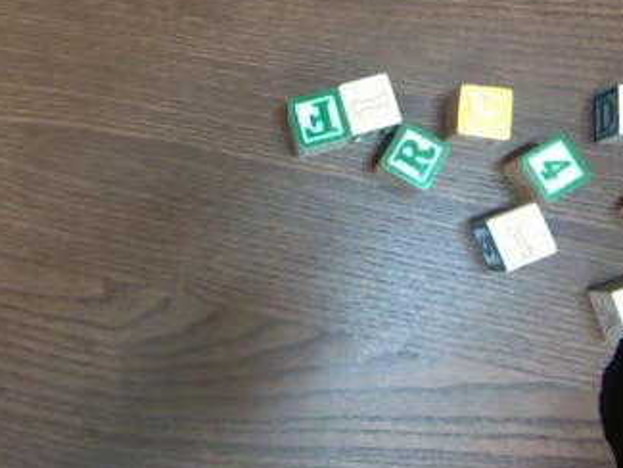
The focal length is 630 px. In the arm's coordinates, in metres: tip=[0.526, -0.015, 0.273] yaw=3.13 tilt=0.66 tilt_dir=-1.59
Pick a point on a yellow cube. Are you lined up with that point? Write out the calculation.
Yellow cube: pixel (484, 102)
Where the gripper would land if it went straight down: (263, 306)
Gap right in the picture ≈ 0.125 m
Gap up in the picture ≈ 0.115 m
Picture right, in the arm's axes = (cos(yaw), sin(yaw)) = (cos(3.13), sin(3.13)) = (-1.000, 0.012)
Picture up, in the arm's axes = (-sin(yaw), cos(yaw)) = (-0.012, -1.000)
Move = gap right × picture right + gap up × picture up = 0.125 × (-1.000, 0.012) + 0.115 × (-0.012, -1.000) = (-0.126, -0.114) m
New position = tip + move = (0.526, -0.015) + (-0.126, -0.114) = (0.400, -0.129) m
Length of the move = √((-0.126)² + (-0.114)²) = 0.170 m
Lined up (within 0.02 m)? 0.170 ≥ 0.02, so no
